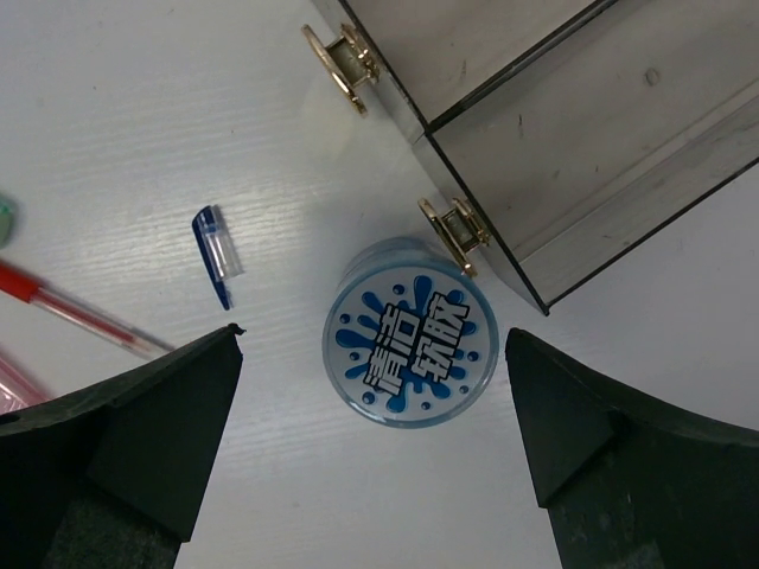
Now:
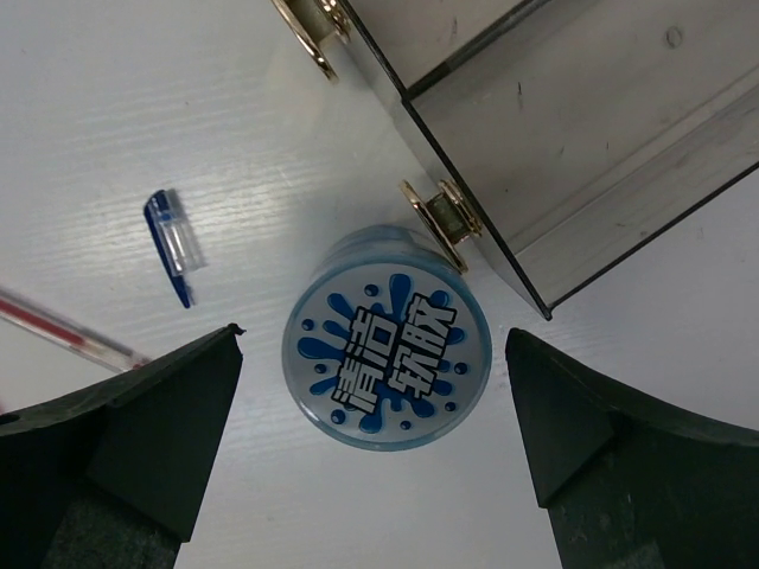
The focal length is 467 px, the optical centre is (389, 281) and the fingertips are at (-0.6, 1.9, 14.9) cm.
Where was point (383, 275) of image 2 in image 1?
[409, 277]
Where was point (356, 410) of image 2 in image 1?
[384, 392]
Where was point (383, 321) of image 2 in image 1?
[408, 316]
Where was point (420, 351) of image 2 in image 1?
[438, 341]
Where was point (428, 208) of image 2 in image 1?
[444, 221]
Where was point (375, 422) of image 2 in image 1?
[399, 403]
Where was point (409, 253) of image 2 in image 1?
[430, 258]
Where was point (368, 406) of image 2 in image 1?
[394, 388]
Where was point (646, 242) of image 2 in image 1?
[628, 250]
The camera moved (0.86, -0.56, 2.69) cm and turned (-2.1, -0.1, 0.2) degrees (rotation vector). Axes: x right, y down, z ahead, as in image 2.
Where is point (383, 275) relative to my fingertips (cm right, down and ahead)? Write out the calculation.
Same point in image 1: (409, 277)
Lens distortion: small
With the camera's turn undone = (409, 277) rotated by (2.1, 0.1, -0.2) degrees = (410, 260)
Disparity in x = 410 − 383 = 27 px
Pixels from centre = 410 − 389 = 21 px
Depth = (focal length × move right − pixels from centre × move ahead) / disparity = (467 × 0.86 − 21 × 2.69) / 27 = (401.62 − 56.49) / 27 = 345.13 / 27 = 12.8 cm
Right of the camera = (x − centre x) × depth / focal length = (383 − 389) × 12.8 / 467 = -0.2 cm
Down from the camera = (y − centre y) × depth / focal length = (275 − 281) × 12.8 / 467 = -0.2 cm
Offset = (right, down, depth) − fingertips = (-0.2, -0.2, 12.8) − (-0.6, 1.9, 14.9) = (0.4, -2.1, -2.1) cm
Is that point where the fingertips would close? no
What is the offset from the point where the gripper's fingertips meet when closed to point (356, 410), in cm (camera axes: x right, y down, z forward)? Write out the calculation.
Same point in image 1: (384, 392)
Lens distortion: small
With the camera's turn undone = (384, 392) rotated by (2.1, 0.1, -0.2) degrees = (385, 374)
Disparity in y = 374 − 410 = -36 px
Pixels from centre = 374 − 281 = 93 px
Depth = (focal length × move down − pixels from centre × move ahead) / disparity = (467 × (-0.56) − 93 × 2.69) / (-36) = (-261.52 − 250.17) / (-36) = -511.69 / (-36) = 14.2 cm
Right of the camera = (x − centre x) × depth / focal length = (356 − 389) × 14.2 / 467 = -1.0 cm
Down from the camera = (y − centre y) × depth / focal length = (410 − 281) × 14.2 / 467 = 3.9 cm
Offset = (right, down, depth) − fingertips = (-1.0, 3.9, 14.2) − (-0.6, 1.9, 14.9) = (-0.4, 2.0, -0.7) cm
Is that point where the fingertips would close? yes
